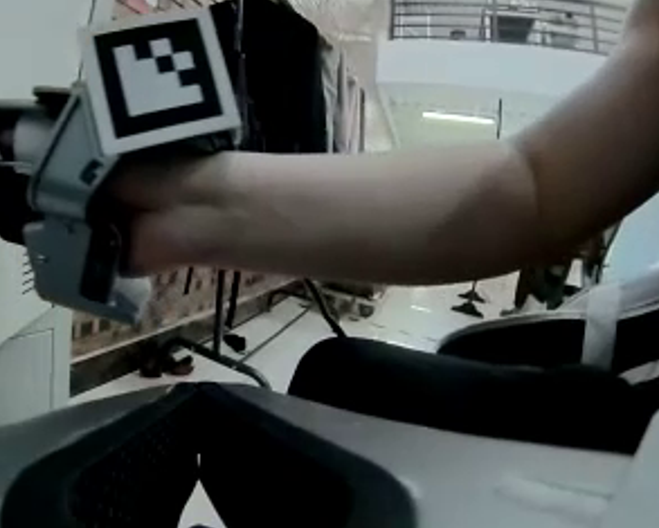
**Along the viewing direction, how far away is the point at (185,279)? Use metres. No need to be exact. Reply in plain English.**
The camera is separated from the point at (185,279) by 1.33 metres.

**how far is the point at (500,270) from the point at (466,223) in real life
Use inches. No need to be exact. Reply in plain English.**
Measured point to point, the point at (466,223) and the point at (500,270) are 2 inches apart.

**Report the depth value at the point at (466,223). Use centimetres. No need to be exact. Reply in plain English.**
The point at (466,223) has a depth from the camera of 20 centimetres.

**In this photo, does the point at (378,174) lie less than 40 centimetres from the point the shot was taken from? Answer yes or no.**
yes

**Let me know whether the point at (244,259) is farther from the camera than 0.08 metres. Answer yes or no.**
yes

